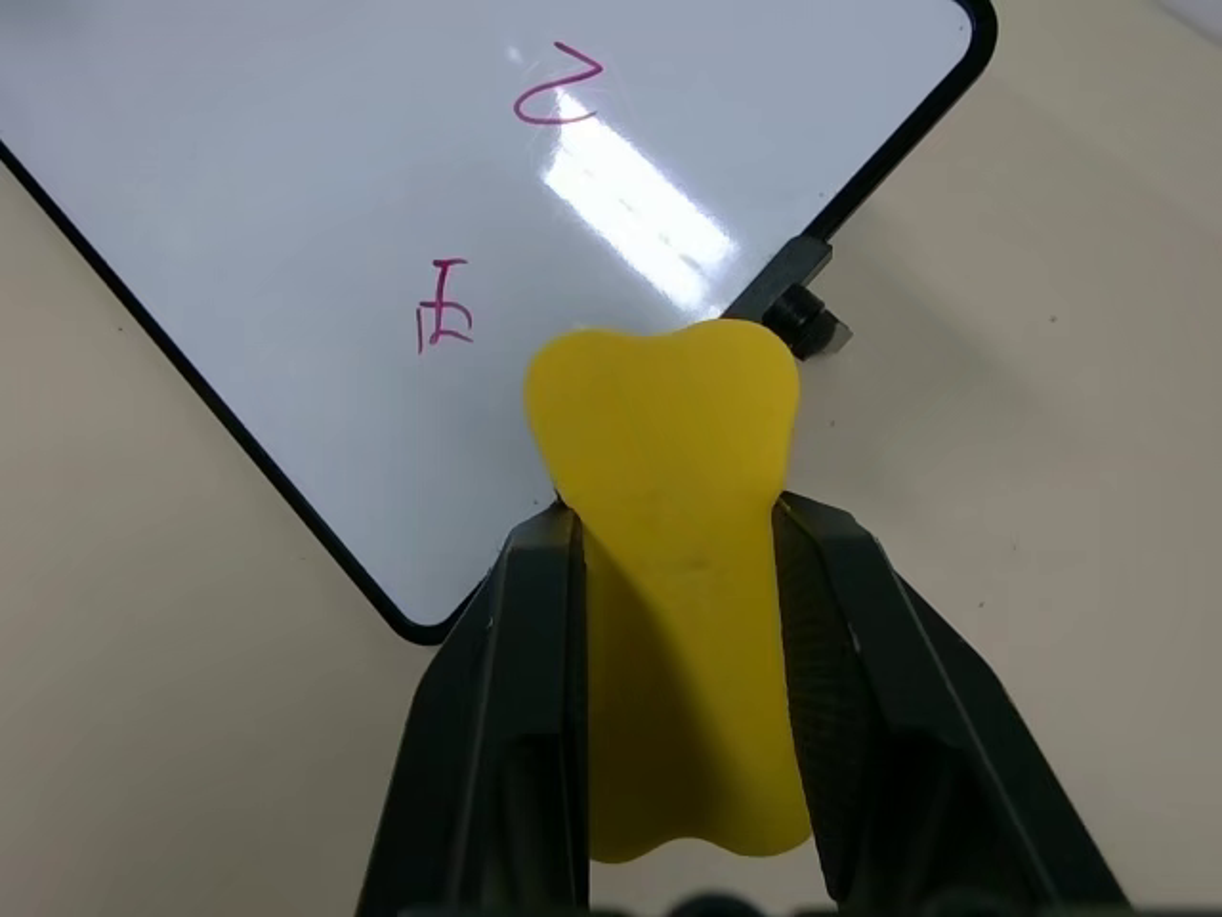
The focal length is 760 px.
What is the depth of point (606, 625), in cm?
9.3
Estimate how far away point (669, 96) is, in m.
0.19
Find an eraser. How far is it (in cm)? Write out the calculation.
Pixel: (673, 575)
Opposite edges: (658, 335), (682, 837)
Size in the image = √((682 − 658)² + (837 − 335)²) = 503 px
Actual size ≈ 6.2 cm
Depth = focal length × actual size ÷ size in the image = 760 × 6.2 ÷ 503 = 9.4 cm
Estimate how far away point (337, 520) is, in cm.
21.0
